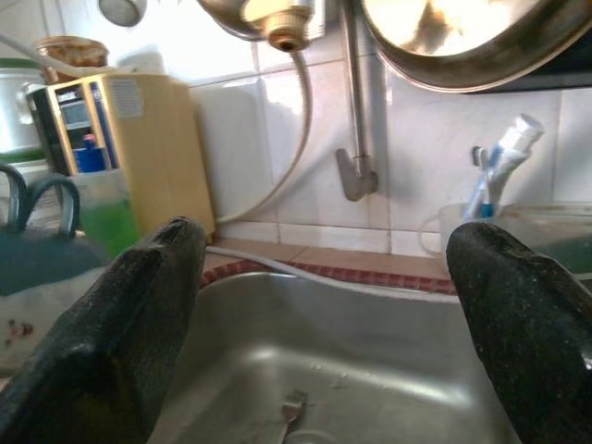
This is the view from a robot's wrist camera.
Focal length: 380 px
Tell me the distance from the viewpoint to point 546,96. Maybe 0.421 m.
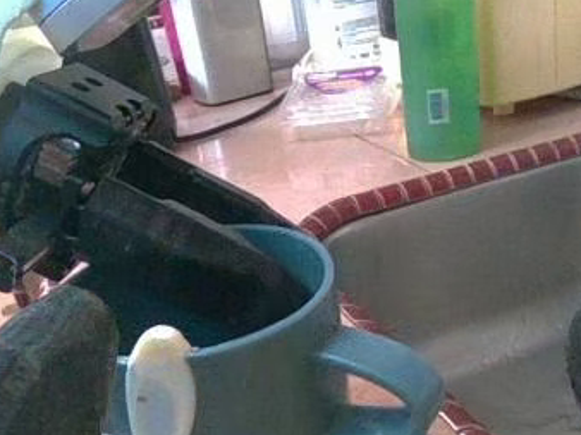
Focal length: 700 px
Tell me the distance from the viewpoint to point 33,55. Maybe 0.197 m.
